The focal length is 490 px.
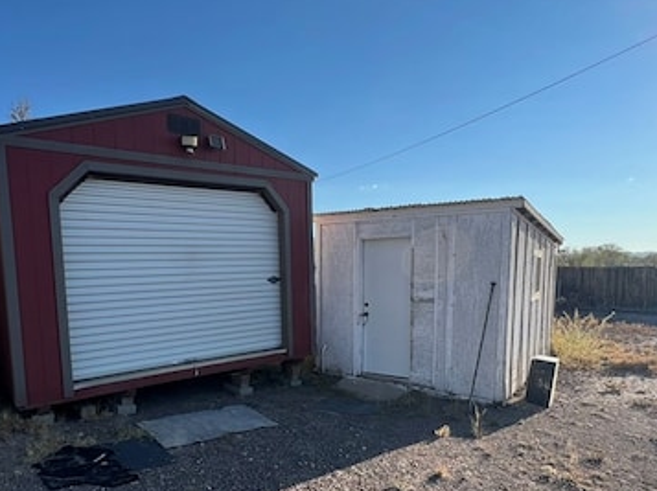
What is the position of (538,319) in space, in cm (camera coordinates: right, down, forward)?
(315, 116, 743)

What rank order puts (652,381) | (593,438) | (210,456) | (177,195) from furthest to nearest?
(652,381)
(177,195)
(593,438)
(210,456)

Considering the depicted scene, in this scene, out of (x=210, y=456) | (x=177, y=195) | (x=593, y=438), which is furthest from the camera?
(x=177, y=195)

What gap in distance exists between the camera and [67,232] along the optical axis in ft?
16.5

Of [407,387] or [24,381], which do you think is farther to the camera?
[407,387]

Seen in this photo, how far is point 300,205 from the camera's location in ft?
23.0

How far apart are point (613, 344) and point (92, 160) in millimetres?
10417

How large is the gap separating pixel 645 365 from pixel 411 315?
15.1ft

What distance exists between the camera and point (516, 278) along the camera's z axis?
633 centimetres

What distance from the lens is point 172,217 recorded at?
5.84 metres

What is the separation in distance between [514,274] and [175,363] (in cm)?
437

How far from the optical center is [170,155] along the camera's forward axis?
18.8 feet

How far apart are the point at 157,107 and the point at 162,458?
380cm

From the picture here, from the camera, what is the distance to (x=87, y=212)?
5.20 m

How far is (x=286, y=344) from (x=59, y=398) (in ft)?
9.73

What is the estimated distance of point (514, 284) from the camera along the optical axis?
6.27 m

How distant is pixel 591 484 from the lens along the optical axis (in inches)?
151

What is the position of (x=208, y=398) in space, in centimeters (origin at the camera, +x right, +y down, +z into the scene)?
(-160, 204, 616)

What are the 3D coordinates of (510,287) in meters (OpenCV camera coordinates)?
(2.25, 0.57, 6.16)

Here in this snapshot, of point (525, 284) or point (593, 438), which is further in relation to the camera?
point (525, 284)

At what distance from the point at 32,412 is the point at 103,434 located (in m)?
0.87

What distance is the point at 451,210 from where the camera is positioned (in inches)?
254
